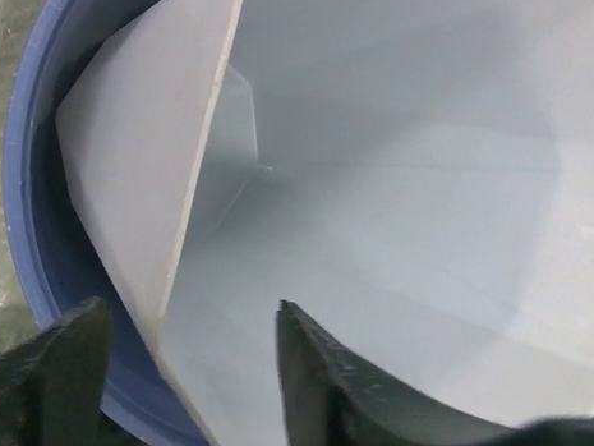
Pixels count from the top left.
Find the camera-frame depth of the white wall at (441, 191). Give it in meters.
Estimated at 0.285 meters.
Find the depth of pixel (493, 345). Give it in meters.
Estimated at 0.253 meters.
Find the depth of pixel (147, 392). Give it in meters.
Estimated at 0.207 meters.
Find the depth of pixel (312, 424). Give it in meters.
Estimated at 0.089 meters.
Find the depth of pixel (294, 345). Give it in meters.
Estimated at 0.116 meters.
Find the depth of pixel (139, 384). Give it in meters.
Estimated at 0.207 meters.
